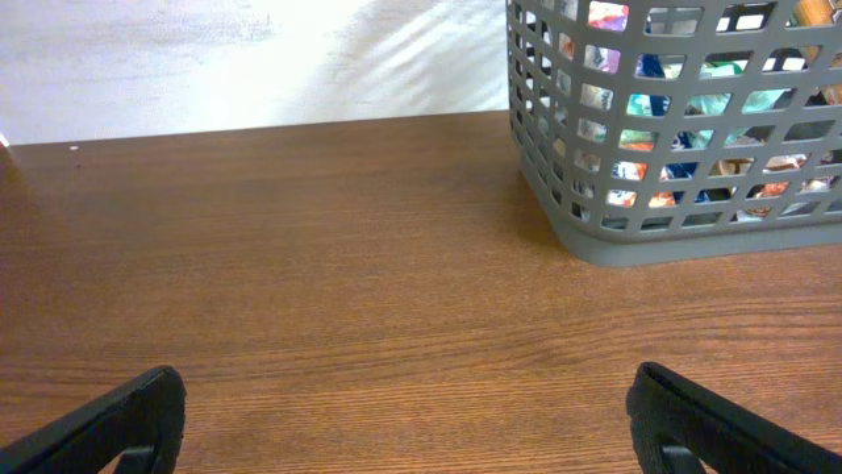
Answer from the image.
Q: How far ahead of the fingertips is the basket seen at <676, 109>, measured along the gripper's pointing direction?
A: Around 181 millimeters forward.
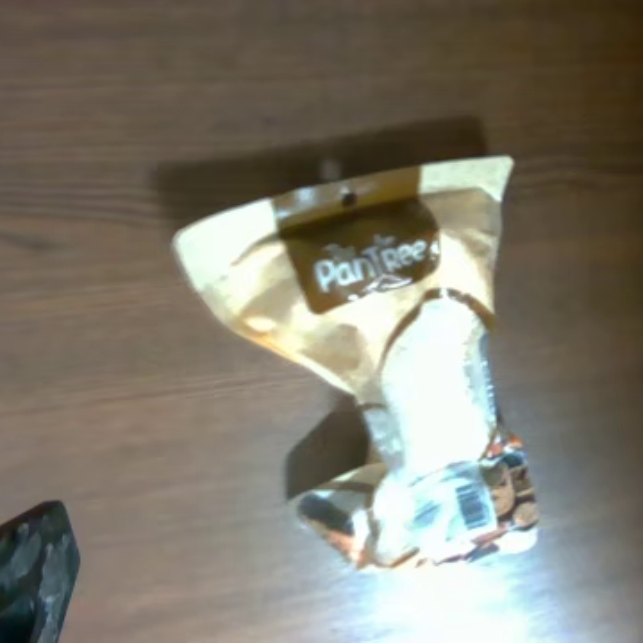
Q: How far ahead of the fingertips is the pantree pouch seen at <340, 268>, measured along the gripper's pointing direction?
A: Around 169 millimeters forward.
